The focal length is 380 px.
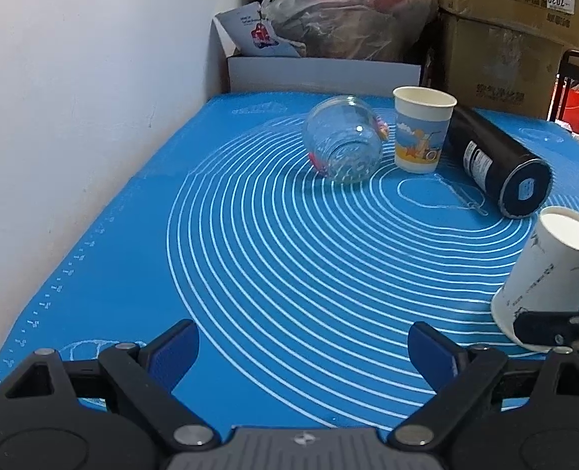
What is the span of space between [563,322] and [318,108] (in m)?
0.293

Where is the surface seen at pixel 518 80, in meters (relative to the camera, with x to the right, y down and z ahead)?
(0.448, -0.309, 0.597)

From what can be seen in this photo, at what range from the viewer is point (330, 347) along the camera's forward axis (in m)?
0.219

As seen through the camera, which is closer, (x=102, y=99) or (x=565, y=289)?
(x=565, y=289)

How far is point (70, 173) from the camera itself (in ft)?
1.034

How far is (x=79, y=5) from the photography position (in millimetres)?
274

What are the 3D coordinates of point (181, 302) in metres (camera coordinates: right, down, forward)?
(-0.075, 0.046, 0.251)

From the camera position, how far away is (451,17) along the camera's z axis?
60.5 centimetres

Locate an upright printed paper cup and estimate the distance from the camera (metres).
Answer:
[422, 130], 0.360 metres

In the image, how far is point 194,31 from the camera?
0.543 metres

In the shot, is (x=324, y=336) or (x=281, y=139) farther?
(x=281, y=139)

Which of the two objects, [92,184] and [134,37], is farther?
[134,37]

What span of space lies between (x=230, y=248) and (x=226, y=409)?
5.48 inches

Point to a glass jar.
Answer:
(345, 145)

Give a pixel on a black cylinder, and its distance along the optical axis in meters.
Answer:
(500,170), 0.304 meters

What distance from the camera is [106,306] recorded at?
0.806 ft

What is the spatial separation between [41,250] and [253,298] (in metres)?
0.200

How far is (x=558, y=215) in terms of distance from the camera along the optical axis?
0.190 metres

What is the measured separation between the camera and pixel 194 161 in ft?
1.407

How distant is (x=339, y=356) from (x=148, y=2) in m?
0.462
